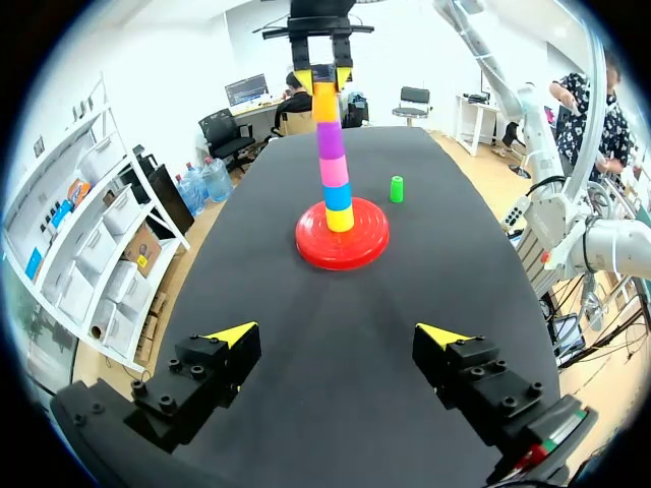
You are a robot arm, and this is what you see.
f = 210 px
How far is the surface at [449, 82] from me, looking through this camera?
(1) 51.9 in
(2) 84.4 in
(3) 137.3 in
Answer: 2
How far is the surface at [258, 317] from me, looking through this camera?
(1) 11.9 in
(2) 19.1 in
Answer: 1
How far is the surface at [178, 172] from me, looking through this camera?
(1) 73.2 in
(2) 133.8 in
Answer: 1
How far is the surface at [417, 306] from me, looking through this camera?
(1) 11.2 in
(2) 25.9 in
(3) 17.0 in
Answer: 1
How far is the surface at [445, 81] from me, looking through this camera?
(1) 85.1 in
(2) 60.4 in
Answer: 1
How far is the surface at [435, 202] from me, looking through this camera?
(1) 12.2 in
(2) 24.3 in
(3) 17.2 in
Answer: 3
